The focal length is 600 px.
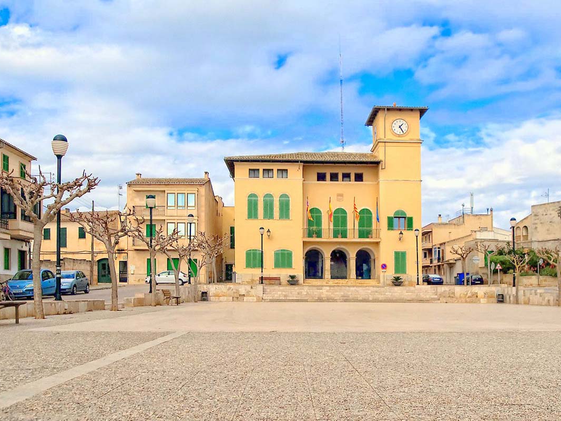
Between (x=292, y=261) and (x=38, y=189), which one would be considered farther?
(x=292, y=261)

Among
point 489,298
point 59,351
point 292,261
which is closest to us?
point 59,351

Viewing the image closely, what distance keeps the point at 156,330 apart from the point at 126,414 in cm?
773

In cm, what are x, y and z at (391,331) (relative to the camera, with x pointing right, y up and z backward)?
(238, -259, -1291)

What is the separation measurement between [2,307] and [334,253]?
38.2 metres

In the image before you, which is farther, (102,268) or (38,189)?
(102,268)

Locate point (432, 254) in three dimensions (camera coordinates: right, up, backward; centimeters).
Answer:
(1948, -568, -7694)

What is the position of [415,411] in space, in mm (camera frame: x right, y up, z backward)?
(1141, -1700, -5106)

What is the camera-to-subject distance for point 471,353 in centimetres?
893

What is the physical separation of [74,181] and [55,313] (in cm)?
387

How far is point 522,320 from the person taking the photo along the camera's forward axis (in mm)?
16511

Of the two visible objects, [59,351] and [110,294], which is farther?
[110,294]

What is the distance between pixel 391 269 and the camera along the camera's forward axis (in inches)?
1817

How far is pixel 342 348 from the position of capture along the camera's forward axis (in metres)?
9.59

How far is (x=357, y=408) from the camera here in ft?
17.1

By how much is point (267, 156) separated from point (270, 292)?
15.9 m

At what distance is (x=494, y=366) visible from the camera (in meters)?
7.64

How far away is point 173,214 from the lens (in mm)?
52248

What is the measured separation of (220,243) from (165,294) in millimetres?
22550

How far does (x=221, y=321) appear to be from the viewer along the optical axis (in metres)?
16.1

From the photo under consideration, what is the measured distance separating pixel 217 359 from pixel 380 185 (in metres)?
40.3

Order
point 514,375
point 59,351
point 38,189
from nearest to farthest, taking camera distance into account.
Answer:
point 514,375 < point 59,351 < point 38,189

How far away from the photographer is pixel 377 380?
653 cm
